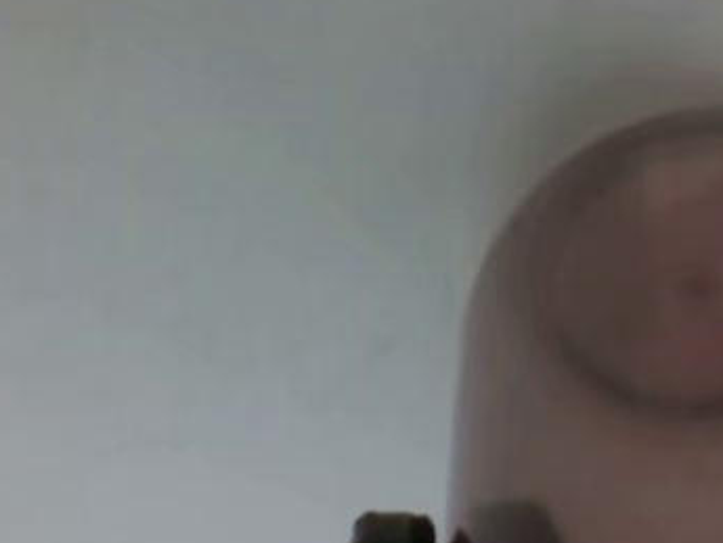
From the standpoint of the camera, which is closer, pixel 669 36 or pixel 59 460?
pixel 669 36

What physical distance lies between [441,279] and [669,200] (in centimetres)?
3.2

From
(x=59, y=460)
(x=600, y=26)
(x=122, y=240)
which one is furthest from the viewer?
(x=59, y=460)

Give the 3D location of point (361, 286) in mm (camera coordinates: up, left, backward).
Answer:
(-2, 0, -174)

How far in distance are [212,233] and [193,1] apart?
32 mm

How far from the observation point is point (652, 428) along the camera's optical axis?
17.5 centimetres

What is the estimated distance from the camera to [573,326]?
0.564 feet

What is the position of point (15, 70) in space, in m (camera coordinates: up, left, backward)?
(0.025, 0.043, -0.162)

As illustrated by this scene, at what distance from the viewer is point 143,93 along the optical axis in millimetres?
162

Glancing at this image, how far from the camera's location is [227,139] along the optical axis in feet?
0.539

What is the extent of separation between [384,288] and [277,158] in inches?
0.93

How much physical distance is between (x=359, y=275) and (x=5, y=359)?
0.173ft

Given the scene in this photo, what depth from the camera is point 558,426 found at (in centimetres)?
17.7

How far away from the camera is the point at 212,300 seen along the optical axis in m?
0.177

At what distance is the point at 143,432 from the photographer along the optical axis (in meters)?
0.189

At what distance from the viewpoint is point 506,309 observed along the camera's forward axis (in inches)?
6.79

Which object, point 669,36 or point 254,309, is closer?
point 669,36

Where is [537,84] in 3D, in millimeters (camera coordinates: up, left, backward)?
(23, -22, -157)

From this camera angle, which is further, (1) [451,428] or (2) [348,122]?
(1) [451,428]

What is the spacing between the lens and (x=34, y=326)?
181 millimetres

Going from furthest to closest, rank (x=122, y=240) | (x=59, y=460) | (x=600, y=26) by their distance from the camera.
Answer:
(x=59, y=460) > (x=122, y=240) > (x=600, y=26)

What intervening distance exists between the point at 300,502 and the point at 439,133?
0.211ft
